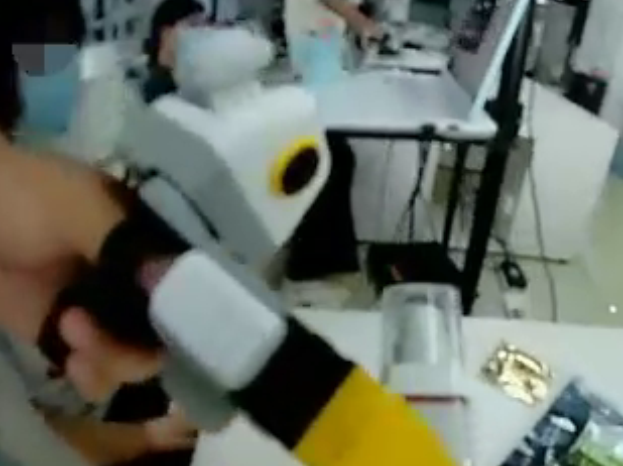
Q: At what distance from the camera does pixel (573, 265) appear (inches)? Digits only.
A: 71.7
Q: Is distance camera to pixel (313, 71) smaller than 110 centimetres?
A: Yes.
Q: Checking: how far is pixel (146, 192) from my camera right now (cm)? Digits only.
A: 13.3
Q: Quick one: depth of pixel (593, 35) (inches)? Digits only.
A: 136.0
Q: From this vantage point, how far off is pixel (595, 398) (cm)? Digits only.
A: 30.2
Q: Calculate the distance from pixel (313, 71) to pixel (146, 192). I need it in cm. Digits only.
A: 57.0
